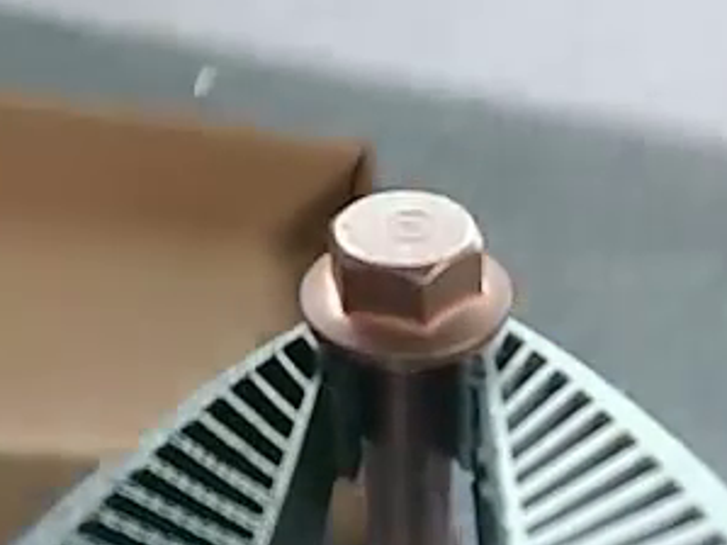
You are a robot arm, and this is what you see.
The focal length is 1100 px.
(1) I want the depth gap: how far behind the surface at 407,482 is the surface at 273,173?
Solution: ~29.4 centimeters
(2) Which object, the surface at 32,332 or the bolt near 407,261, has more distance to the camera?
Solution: the surface at 32,332
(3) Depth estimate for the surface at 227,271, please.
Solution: ~42.6 centimeters
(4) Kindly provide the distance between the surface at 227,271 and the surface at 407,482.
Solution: ~31.2 centimeters
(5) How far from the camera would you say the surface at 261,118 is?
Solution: ~50.7 centimeters
